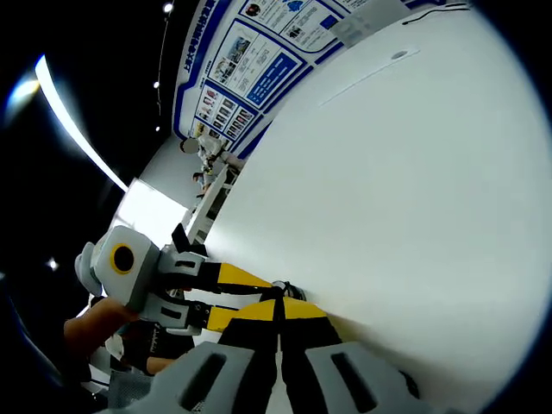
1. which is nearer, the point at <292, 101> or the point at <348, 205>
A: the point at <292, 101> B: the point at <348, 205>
B
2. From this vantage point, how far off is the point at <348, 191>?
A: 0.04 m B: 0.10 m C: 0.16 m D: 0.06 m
C
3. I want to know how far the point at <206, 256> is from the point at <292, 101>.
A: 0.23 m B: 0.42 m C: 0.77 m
C
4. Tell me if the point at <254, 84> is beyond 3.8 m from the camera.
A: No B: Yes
A
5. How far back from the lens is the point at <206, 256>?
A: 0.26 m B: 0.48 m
B
